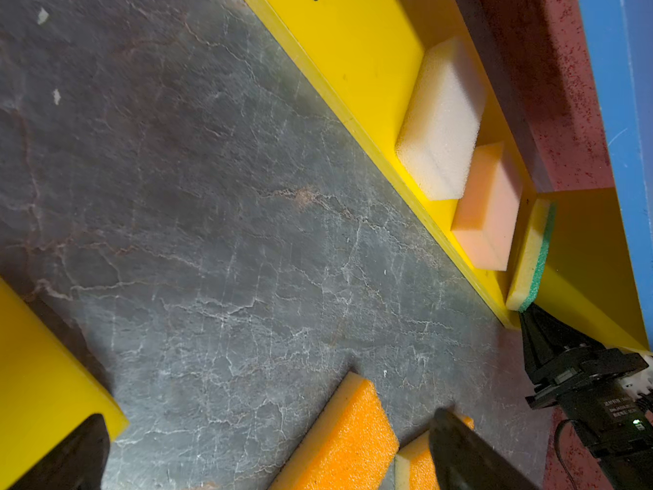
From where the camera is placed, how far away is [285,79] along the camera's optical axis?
0.685ft

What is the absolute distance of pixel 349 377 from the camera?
0.255 metres

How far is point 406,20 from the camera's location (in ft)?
0.942

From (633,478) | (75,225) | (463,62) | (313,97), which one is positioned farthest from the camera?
(633,478)

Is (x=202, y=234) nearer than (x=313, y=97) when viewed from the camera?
Yes

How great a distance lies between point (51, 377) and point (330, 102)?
215mm

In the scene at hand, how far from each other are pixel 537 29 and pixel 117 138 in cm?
53.5

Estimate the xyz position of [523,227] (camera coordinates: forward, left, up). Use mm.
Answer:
(504, -260, 23)

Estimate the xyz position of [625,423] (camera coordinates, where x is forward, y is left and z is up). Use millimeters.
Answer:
(367, -274, -156)

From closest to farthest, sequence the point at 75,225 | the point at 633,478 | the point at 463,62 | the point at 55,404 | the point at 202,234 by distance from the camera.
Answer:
the point at 55,404 → the point at 75,225 → the point at 202,234 → the point at 463,62 → the point at 633,478

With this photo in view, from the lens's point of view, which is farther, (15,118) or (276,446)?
(276,446)

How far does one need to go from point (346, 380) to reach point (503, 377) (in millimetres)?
346

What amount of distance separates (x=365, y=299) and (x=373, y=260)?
0.030 metres

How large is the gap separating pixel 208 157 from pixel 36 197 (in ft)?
0.263

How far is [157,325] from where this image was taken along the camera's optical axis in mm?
151

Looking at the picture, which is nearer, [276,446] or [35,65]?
[35,65]

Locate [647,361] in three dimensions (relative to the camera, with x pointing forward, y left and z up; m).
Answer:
(0.411, -0.326, -0.112)

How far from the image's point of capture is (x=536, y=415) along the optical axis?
0.628 m

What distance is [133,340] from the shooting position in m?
0.143

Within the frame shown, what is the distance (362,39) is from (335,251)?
144mm

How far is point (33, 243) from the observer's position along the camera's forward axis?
11.3 centimetres

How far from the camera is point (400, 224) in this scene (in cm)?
31.0

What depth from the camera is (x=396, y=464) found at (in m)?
0.308
